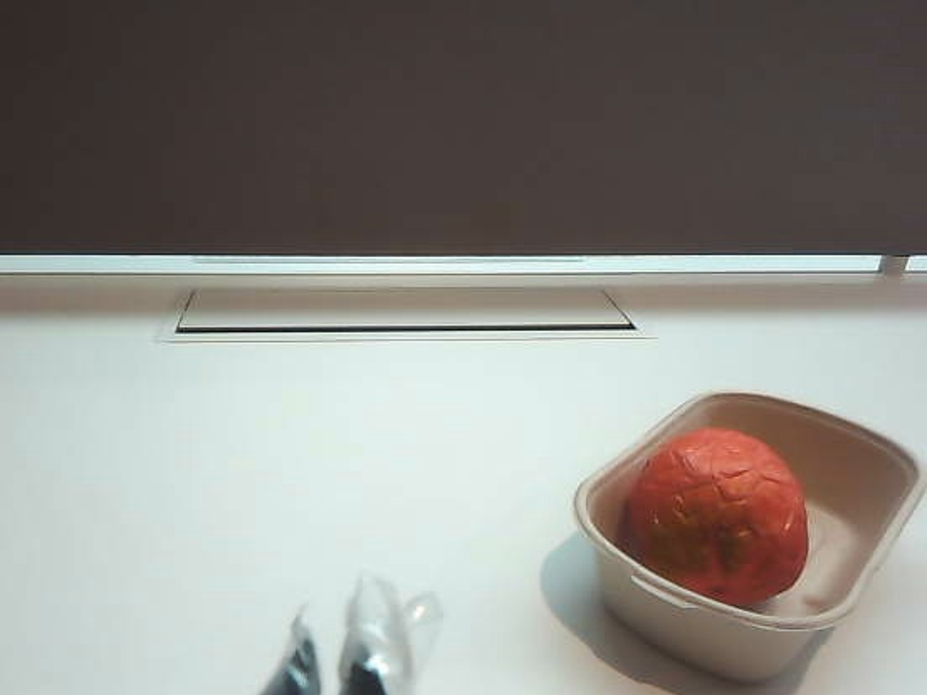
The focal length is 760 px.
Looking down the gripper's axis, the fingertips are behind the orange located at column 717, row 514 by 179 millimeters.
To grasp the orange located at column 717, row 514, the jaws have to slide right.
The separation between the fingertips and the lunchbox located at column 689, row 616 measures 233 millimeters.
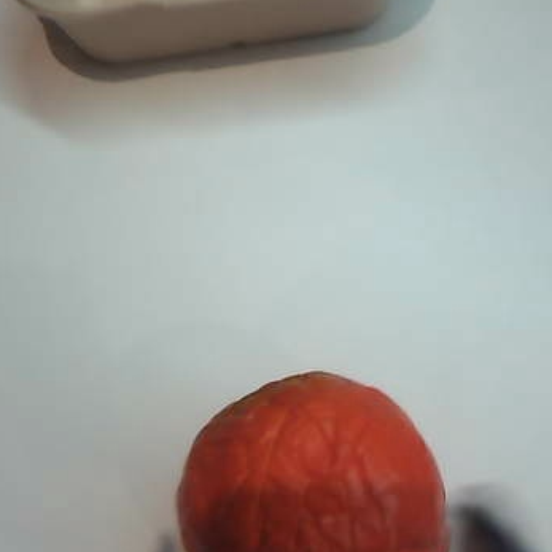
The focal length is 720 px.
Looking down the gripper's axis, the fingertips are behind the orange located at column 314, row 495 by 54 millimeters.
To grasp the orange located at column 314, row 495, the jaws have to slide right.
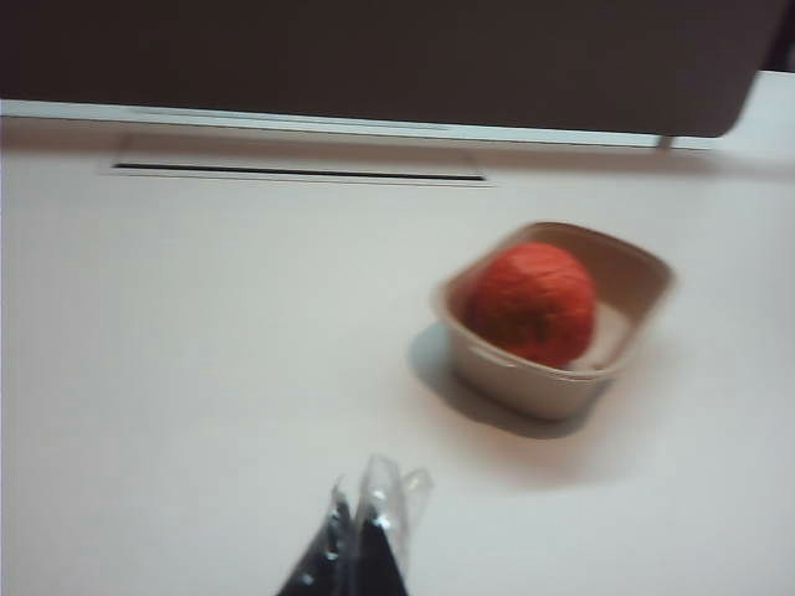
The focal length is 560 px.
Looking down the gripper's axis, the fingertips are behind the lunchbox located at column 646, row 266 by 301 millimeters.
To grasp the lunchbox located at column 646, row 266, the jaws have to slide right.
